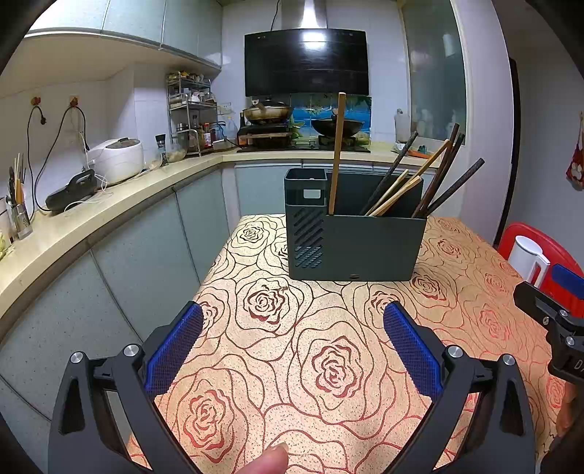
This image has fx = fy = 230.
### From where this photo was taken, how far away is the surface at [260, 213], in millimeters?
1259mm.

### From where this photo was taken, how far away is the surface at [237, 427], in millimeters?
154mm.

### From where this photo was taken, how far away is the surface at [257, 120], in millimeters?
1203mm.

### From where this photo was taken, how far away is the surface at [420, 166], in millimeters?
1004mm.

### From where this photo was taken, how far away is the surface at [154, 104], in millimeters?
937mm.

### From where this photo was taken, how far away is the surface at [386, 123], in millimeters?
1383mm.

